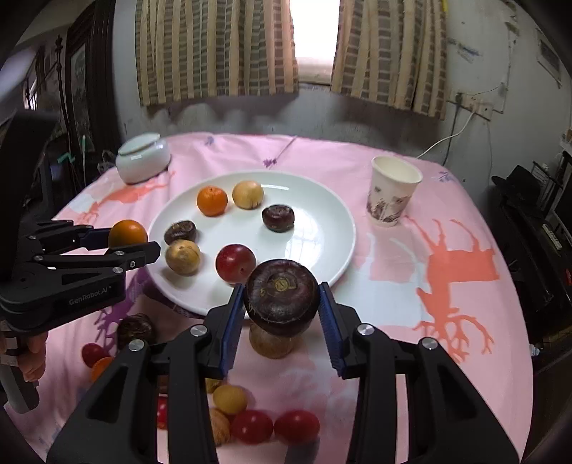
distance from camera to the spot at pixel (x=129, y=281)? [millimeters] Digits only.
222
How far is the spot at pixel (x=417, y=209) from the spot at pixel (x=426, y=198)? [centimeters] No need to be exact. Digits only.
5
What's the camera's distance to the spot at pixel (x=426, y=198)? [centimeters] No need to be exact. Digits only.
34
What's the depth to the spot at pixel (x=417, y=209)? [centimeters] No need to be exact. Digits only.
32
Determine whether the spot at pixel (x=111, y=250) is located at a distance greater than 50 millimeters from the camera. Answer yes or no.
Yes.
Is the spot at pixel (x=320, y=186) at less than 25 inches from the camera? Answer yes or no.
Yes.
